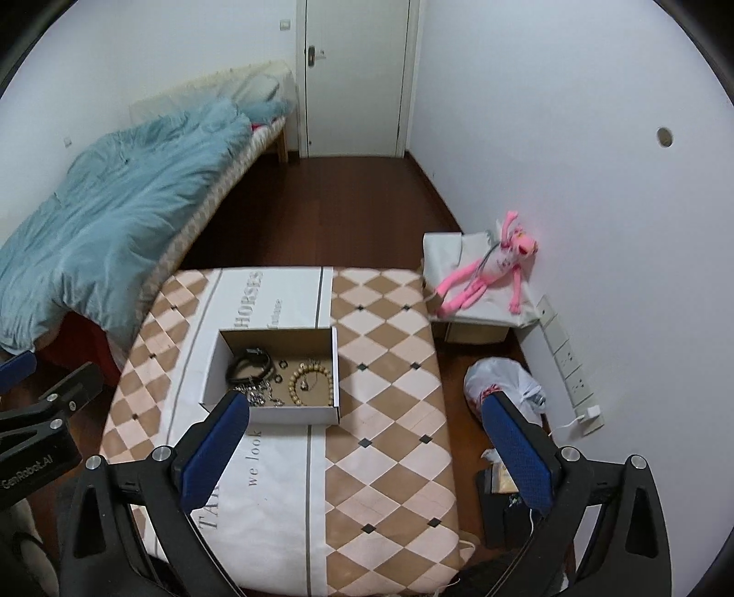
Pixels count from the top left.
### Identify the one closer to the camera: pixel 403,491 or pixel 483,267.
pixel 403,491

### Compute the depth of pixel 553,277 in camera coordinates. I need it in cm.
71.2 centimetres

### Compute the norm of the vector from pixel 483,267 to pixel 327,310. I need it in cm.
62.9 centimetres

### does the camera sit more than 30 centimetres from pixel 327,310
yes

